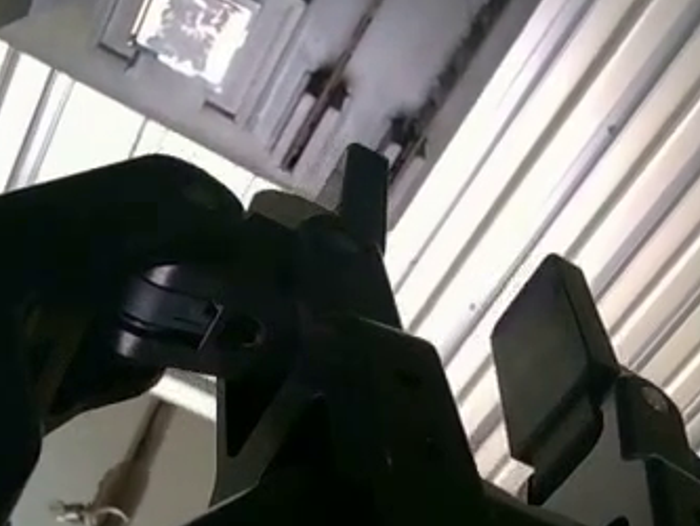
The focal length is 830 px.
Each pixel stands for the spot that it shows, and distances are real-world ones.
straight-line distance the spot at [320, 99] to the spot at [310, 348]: 227 millimetres
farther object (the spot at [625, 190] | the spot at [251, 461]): the spot at [625, 190]
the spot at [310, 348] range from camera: 94 millimetres
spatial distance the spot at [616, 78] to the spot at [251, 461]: 265 millimetres
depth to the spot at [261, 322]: 103 millimetres
